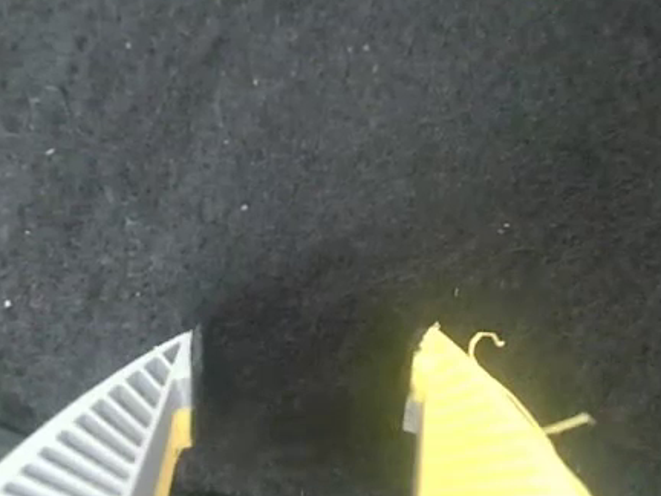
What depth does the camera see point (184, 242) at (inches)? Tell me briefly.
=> The distance from the camera to point (184, 242) is 4.7 in.
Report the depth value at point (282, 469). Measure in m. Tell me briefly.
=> Point (282, 469) is at a depth of 0.132 m.
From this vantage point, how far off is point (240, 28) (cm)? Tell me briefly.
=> Relative to the camera, point (240, 28) sits at a depth of 11.2 cm.
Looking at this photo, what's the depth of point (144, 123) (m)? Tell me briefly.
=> Along the camera's viewing axis, point (144, 123) is 0.114 m out.
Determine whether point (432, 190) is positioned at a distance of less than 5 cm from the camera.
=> Nope.
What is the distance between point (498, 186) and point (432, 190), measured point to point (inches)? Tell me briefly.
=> From point (498, 186) to point (432, 190) it is 0.4 in.
